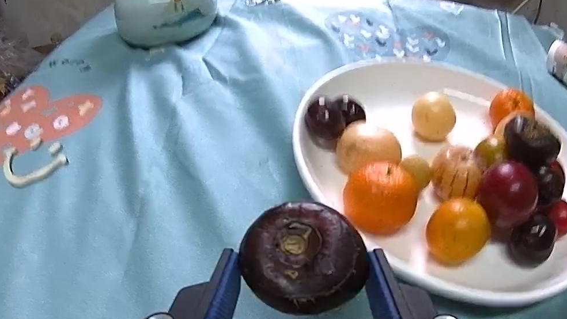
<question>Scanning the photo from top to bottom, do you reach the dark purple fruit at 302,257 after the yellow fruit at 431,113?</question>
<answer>Yes</answer>
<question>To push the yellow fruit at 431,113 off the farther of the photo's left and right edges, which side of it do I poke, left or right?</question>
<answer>Right</answer>
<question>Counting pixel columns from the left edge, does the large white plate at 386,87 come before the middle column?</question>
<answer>No</answer>
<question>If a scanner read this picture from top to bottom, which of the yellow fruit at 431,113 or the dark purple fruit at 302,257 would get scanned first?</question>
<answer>The yellow fruit</answer>
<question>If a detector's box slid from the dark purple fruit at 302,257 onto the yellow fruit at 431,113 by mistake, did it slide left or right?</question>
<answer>Right</answer>
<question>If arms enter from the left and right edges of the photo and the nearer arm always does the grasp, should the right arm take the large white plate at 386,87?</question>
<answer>Yes</answer>
